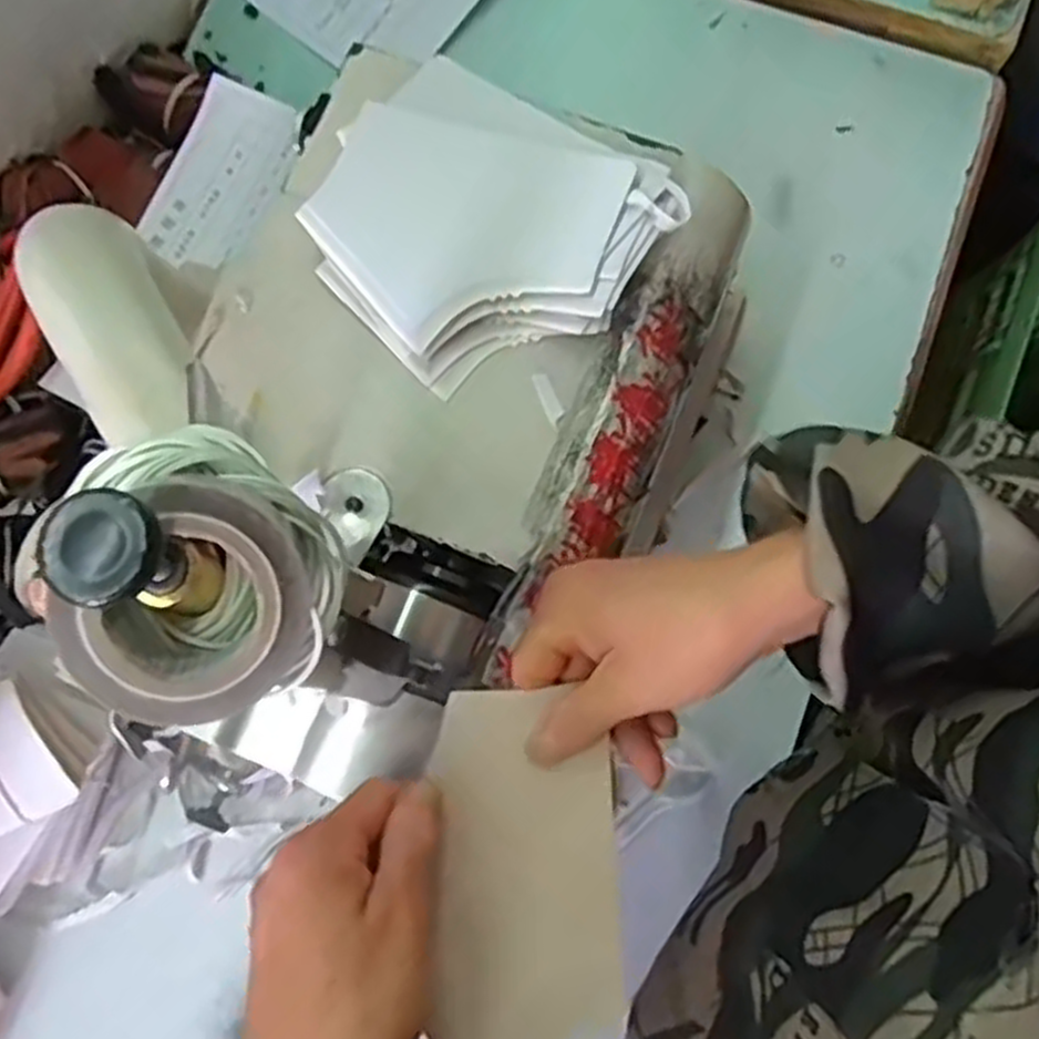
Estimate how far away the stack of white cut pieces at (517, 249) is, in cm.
41.3
